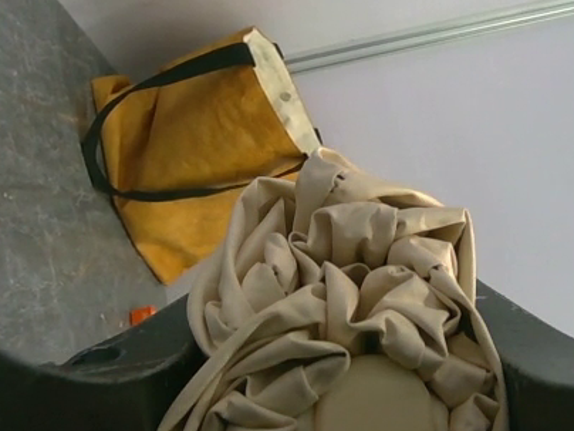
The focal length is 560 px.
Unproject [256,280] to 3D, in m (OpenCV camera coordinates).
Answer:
(-0.005, 0.011, 0.095)

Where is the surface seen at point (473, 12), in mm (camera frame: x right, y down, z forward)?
(328, -358, 929)

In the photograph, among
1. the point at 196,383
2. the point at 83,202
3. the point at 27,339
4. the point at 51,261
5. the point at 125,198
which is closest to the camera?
the point at 196,383

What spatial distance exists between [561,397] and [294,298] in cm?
4.5

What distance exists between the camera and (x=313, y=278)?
0.309ft

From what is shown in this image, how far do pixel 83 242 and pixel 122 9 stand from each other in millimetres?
345

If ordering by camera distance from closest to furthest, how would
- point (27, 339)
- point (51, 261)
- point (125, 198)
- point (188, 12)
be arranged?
point (27, 339) < point (51, 261) < point (125, 198) < point (188, 12)

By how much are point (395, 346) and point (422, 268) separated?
17mm

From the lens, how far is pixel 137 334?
0.298 feet

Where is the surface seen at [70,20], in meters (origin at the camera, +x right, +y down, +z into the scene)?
(-0.267, -0.242, 0.708)

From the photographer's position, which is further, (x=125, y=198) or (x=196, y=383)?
(x=125, y=198)

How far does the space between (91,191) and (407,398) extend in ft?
2.074

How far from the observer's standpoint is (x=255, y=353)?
84 millimetres

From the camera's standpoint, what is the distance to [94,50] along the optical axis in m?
0.774

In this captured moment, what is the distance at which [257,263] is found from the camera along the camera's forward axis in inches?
3.84

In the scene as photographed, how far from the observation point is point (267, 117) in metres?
0.653

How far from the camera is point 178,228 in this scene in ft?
2.512

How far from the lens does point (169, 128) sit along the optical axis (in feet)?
2.277

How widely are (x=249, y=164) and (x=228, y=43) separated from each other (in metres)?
0.154

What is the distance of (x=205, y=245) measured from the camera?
0.834m

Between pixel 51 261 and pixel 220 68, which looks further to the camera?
pixel 220 68

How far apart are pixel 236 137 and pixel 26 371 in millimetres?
630

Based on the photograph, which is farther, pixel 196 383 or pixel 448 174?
pixel 448 174
